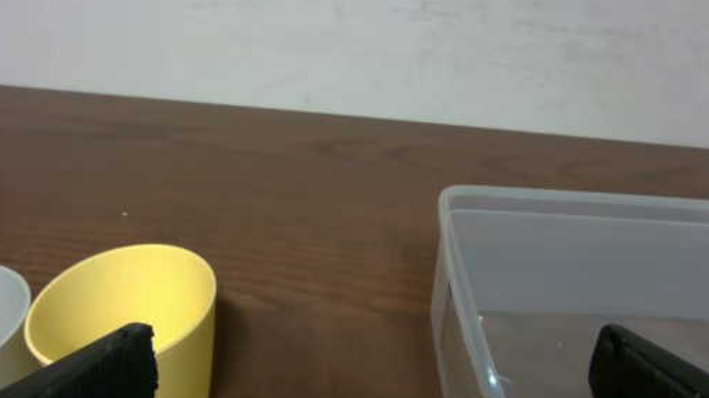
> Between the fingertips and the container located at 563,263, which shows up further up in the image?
the container located at 563,263
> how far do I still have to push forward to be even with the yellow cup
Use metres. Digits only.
0.12
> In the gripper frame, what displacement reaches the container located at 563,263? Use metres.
0.13 to the right, 0.11 down and 0.19 forward
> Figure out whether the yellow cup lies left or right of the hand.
left
